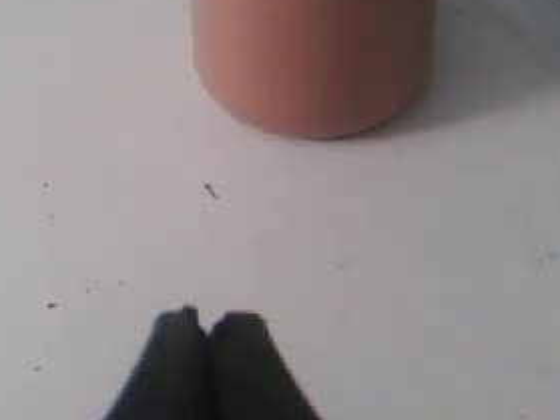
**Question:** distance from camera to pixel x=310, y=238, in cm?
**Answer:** Estimated at 30.1 cm.

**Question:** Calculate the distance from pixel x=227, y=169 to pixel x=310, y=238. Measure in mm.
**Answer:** Somewhere around 39 mm.

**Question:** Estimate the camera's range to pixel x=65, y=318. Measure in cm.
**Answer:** Estimated at 27.9 cm.

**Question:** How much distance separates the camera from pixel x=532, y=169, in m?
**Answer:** Around 0.323 m.

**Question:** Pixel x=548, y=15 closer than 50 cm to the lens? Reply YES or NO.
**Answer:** YES

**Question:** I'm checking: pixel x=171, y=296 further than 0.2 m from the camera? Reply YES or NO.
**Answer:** YES

